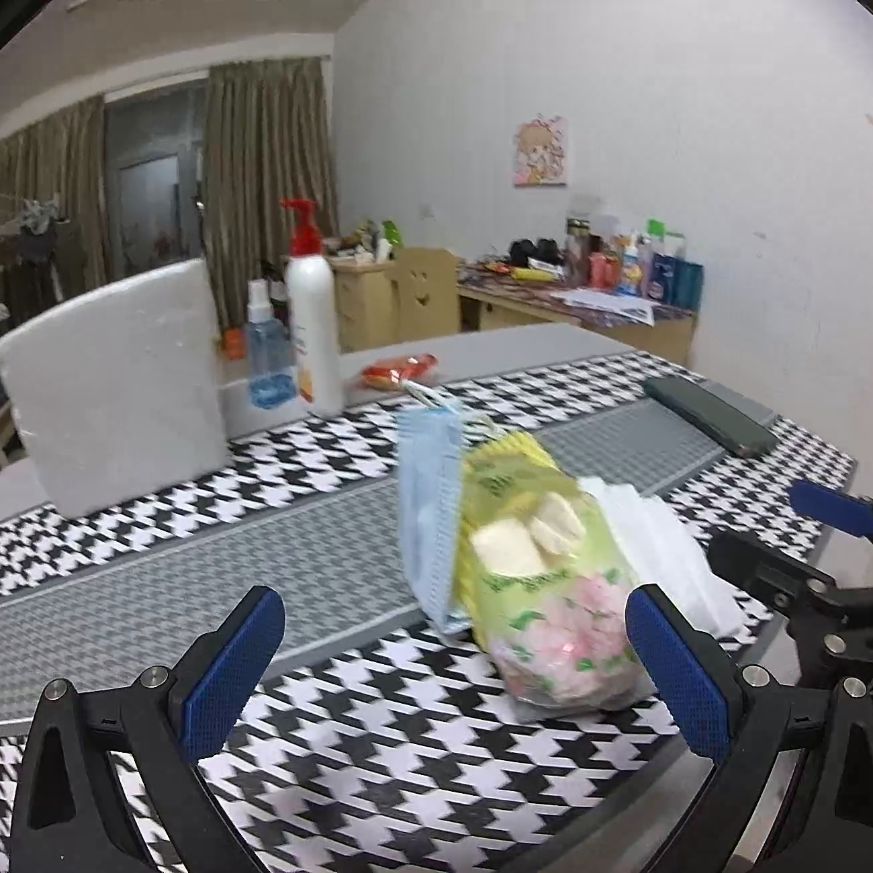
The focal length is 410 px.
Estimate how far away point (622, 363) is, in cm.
51.7
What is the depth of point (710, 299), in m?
0.974
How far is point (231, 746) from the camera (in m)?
0.124
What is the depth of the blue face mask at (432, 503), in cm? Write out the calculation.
Real size ≈ 9.6 cm
Endpoints: (432, 625), (433, 406)
Apparent size = sqrt((433 - 432)^2 + (625 - 406)^2) = 219 px
Depth = focal length * real size / apparent size = 410 * 9.6 / 219 = 18.0 cm
